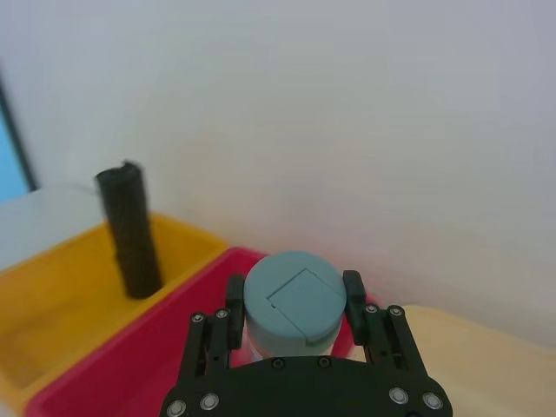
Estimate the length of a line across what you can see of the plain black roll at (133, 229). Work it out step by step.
Physical size ≈ 3.8 cm
Edges: (112, 235), (148, 226)
Size in pixels = √((148 - 112)² + (235 - 226)²) = 37 px
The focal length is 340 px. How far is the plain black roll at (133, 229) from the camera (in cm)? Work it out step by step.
Distance from the camera = focal length · physical size / size in pixels = 340 · 3.8 / 37 = 34.9 cm
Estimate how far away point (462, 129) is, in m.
0.30
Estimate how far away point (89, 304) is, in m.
0.40
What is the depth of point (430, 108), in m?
0.31
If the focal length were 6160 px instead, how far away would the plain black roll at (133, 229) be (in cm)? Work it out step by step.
Distance from the camera = focal length · physical size / size in pixels = 6160 · 3.8 / 37 = 632.6 cm
